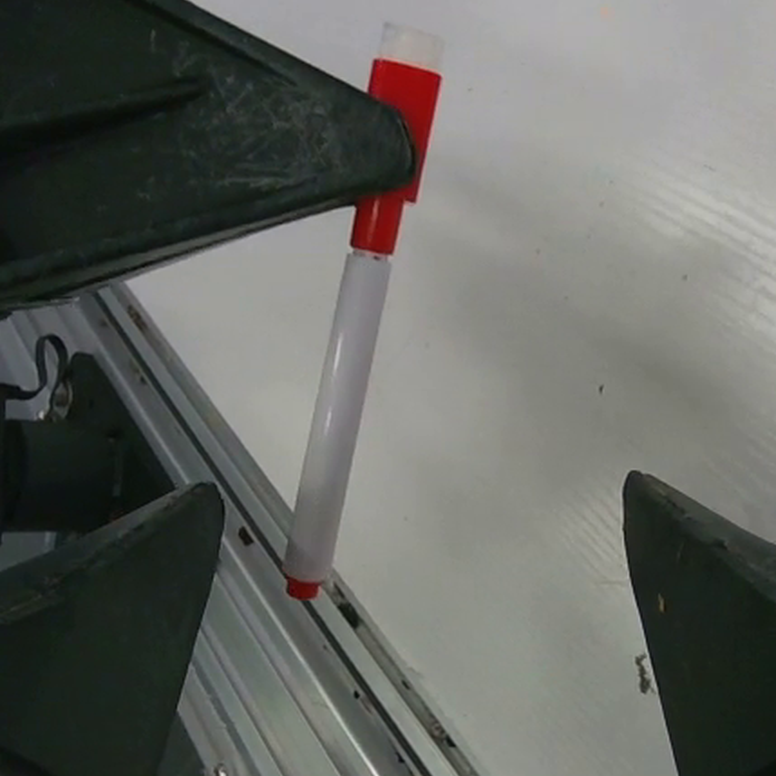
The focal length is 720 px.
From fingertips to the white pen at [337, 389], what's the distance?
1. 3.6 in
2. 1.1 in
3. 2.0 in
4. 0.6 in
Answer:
2
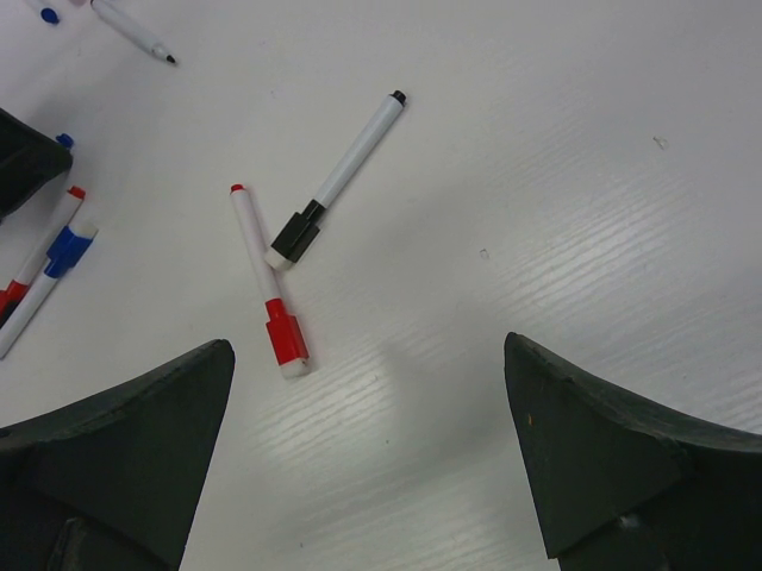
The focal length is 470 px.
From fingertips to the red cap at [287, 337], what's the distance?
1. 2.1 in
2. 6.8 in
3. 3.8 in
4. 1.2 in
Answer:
3
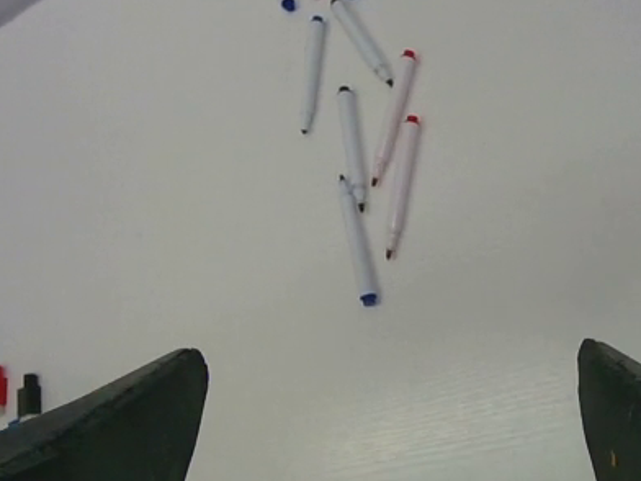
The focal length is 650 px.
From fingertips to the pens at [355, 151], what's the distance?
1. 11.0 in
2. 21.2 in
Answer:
1
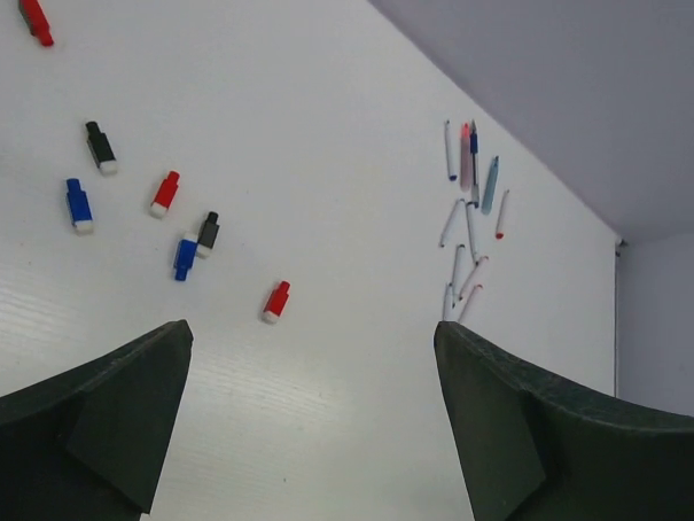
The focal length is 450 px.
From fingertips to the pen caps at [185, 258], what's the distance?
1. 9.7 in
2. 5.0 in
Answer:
1
